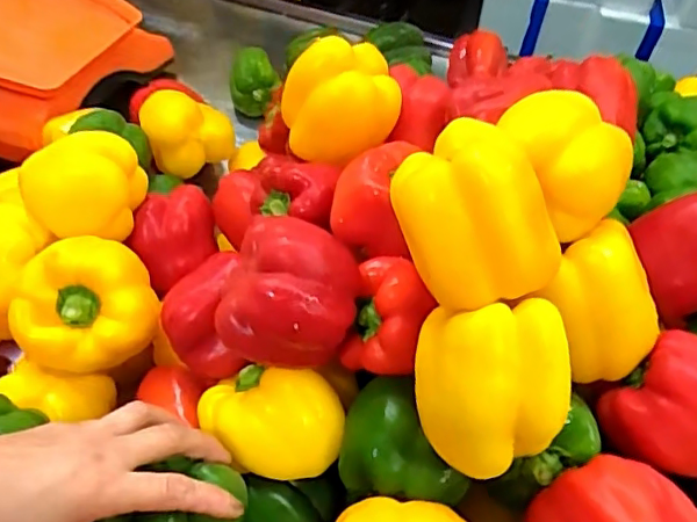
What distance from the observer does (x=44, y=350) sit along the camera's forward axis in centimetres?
47.6

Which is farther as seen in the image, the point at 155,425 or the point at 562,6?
the point at 562,6

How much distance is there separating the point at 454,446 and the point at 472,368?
5.3cm

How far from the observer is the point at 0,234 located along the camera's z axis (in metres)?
0.498

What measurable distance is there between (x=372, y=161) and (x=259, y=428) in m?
0.199

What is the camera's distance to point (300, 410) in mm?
441

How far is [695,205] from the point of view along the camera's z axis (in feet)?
1.620

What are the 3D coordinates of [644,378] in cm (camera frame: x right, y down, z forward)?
(19.8, 7.9, 43.7)

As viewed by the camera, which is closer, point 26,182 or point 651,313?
point 651,313

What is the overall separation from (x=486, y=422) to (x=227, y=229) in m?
0.330

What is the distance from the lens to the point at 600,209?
1.413 ft

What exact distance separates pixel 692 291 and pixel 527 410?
21.6 centimetres

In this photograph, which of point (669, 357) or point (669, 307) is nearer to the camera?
point (669, 357)

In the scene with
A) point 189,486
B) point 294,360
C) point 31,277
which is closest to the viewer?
point 189,486

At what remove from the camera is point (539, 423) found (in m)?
0.372

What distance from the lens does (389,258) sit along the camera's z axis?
0.438m

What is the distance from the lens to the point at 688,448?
0.419 metres

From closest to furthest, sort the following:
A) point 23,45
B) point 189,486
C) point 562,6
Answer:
point 189,486
point 23,45
point 562,6

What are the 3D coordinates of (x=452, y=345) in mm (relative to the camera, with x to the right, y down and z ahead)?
(58, 47, 365)

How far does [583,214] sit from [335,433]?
0.221 m

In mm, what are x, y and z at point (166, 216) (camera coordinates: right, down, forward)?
(-161, -40, 578)

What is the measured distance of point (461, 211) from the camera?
0.367 metres

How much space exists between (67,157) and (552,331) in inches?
15.39
